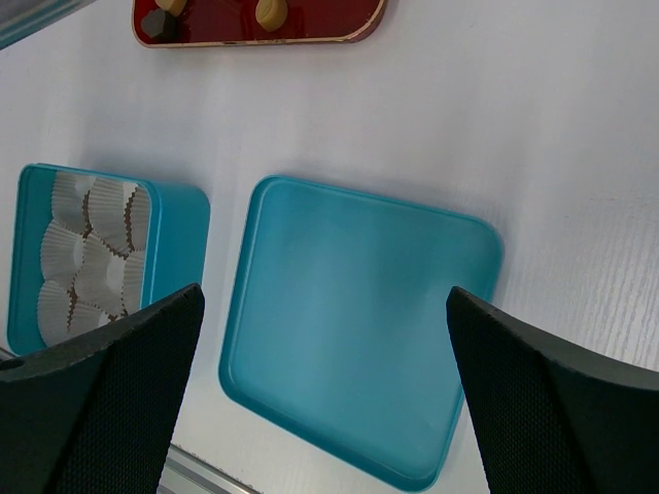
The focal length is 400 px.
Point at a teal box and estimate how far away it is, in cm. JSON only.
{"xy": [179, 206], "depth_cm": 31.3}
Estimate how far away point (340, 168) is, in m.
0.290
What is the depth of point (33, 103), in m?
0.456
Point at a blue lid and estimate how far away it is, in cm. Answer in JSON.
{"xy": [337, 352], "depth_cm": 29.3}
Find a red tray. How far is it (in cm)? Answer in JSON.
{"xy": [209, 23], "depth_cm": 33.8}
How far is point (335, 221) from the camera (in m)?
0.292
